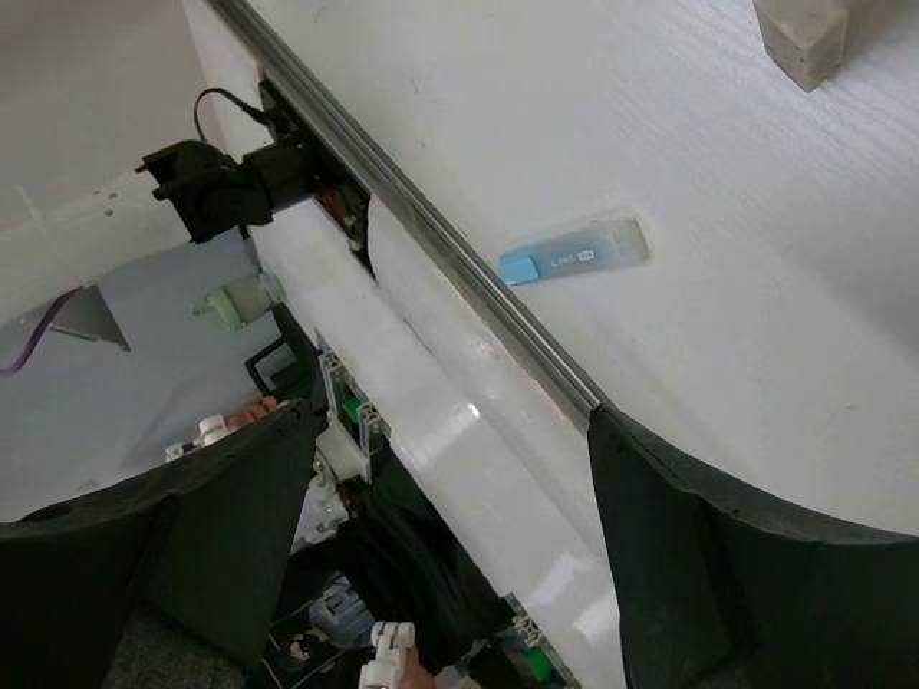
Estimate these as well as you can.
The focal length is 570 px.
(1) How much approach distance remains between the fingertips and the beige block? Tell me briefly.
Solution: 6.3 centimeters or so.
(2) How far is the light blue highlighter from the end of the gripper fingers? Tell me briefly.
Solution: The fingertips are 18.0 centimeters from the light blue highlighter.
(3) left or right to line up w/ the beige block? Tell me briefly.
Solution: Looks like right.
